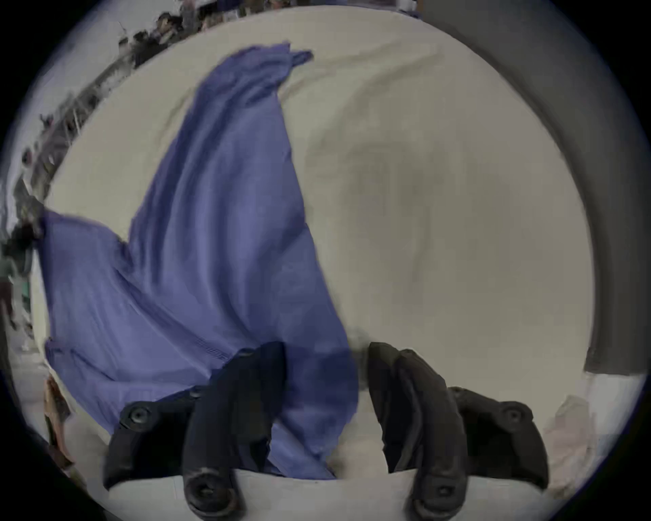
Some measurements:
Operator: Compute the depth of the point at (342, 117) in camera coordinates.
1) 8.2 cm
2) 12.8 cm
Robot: 2)
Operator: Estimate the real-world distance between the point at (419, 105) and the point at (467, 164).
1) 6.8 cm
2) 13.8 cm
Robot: 1)
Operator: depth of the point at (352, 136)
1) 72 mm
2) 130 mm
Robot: 2)
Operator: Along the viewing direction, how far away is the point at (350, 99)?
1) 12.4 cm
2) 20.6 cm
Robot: 1)
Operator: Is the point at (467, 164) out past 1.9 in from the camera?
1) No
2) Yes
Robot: 2)
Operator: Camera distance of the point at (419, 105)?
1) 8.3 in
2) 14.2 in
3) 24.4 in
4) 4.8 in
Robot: 4)
